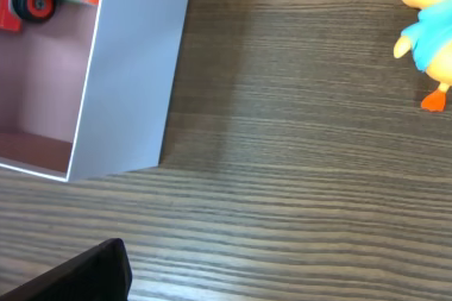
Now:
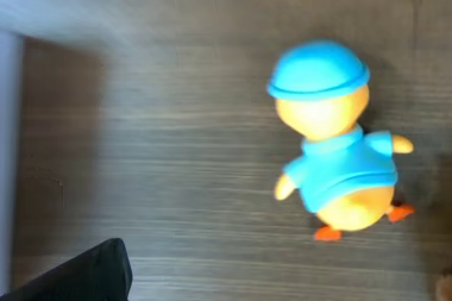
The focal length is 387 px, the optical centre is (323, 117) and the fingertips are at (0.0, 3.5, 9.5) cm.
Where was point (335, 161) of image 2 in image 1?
[449, 16]
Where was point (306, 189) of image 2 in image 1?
[420, 44]
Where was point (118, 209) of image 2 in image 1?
[256, 78]
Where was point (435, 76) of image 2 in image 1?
out of view
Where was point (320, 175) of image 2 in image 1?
[434, 28]
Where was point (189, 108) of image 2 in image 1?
out of view
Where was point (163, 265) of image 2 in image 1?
[286, 127]
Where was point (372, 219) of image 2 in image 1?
out of view
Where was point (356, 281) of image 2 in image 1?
out of view
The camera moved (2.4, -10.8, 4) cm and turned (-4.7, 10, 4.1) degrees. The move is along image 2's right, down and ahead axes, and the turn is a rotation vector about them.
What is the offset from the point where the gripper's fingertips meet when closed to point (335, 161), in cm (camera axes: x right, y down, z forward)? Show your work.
Match in image 1: (449, 16)
Lens distortion: small
With the camera's turn undone = (449, 16) rotated by (4.7, -10, -4.1) degrees = (371, -20)
Parallax in y = -20 - 161 = -181 px
Pixels from centre = -20 - 117 = -137 px
Depth = (focal length * move down - pixels from centre * move ahead) / parallax = (387 * (-10.8) - (-137) * 4) / (-181) = (-4179.6 - (-548)) / (-181) = -3631.6 / (-181) = 20.1 cm
Right of the camera = (x - centre x) * depth / focal length = (335 - 323) * 20.1 / 387 = 0.6 cm
Down from the camera = (y - centre y) * depth / focal length = (161 - 117) * 20.1 / 387 = 2.3 cm
From the fingertips = (right, down, depth) - fingertips = (0.6, 2.3, 20.1) - (0.0, 3.5, 9.5) = (0.6, -1.2, 10.6) cm
Between the fingers? no
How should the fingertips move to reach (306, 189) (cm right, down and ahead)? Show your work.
Match in image 1: (420, 44)
Lens distortion: small
With the camera's turn undone = (420, 44) rotated by (4.7, -10, -4.1) degrees = (345, 9)
Parallax in y = 9 - 189 = -180 px
Pixels from centre = 9 - 117 = -108 px
Depth = (focal length * move down - pixels from centre * move ahead) / parallax = (387 * (-10.8) - (-108) * 4) / (-180) = (-4179.6 - (-432)) / (-180) = -3747.6 / (-180) = 20.8 cm
Right of the camera = (x - centre x) * depth / focal length = (306 - 323) * 20.8 / 387 = -0.9 cm
Down from the camera = (y - centre y) * depth / focal length = (189 - 117) * 20.8 / 387 = 3.9 cm
From the fingertips = (right, down, depth) - fingertips = (-0.9, 3.9, 20.8) - (0.0, 3.5, 9.5) = (-0.9, 0.4, 11.3) cm
Between the fingers? no
